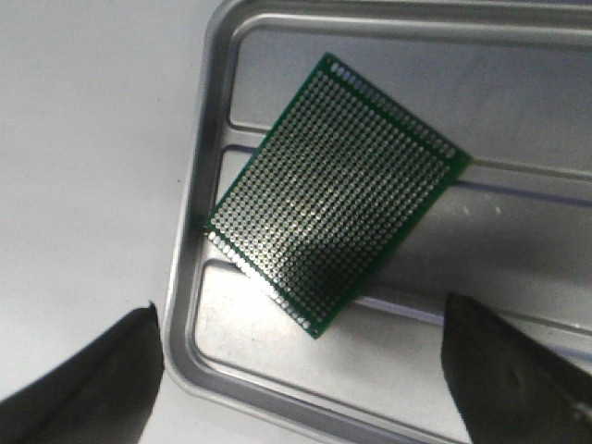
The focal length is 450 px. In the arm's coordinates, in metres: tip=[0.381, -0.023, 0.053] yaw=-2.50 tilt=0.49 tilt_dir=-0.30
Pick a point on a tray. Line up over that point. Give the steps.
Tray: at (494, 73)
Spot straight below the gripper: (341, 306)
Error right in the picture ≈ 0.051 m
Error up in the picture ≈ 0.074 m
Picture right, in the arm's axes = (cos(yaw), sin(yaw)) = (cos(-2.50), sin(-2.50)) = (-0.801, -0.598)
Picture up, in the arm's axes = (-sin(yaw), cos(yaw)) = (0.598, -0.801)
Move = error right × picture right + error up × picture up = 0.051 × (-0.801, -0.598) + 0.074 × (0.598, -0.801) = (0.003, -0.090) m
Target = tip + move = (0.381, -0.023) + (0.003, -0.090) = (0.384, -0.113) m
Distance to move = √(0.003² + (-0.090)²) = 0.090 m
Lined up to begin with (within 0.02 m)? 0.090 ≥ 0.02, so no
